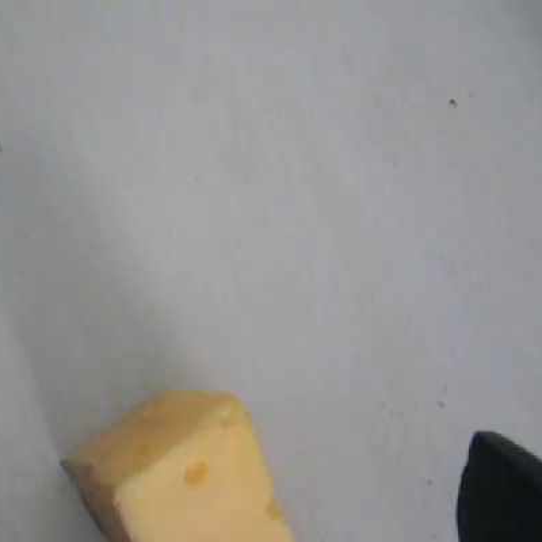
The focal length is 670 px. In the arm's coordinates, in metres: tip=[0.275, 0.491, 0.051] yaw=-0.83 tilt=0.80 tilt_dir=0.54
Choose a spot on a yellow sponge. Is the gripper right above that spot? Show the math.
Yellow sponge: pixel (199, 538)
Going straight down, the gripper lands at: (210, 486)
Offset right in the picture ≈ -0.001 m
Offset up in the picture ≈ -0.010 m
Picture right, in the arm's axes = (cos(yaw), sin(yaw)) = (cos(-0.83), sin(-0.83)) = (0.675, -0.738)
Picture up, in the arm's axes = (-sin(yaw), cos(yaw)) = (0.738, 0.675)
Move = offset right × picture right + offset up × picture up = -0.001 × (0.675, -0.738) + (-0.010) × (0.738, 0.675) = (-0.008, -0.006) m
Target = tip + move = (0.275, 0.491) + (-0.008, -0.006) = (0.267, 0.485) m
Length of the move = √((-0.008)² + (-0.006)²) = 0.010 m
Lined up (within 0.02 m)? 0.010 < 0.02, so yes
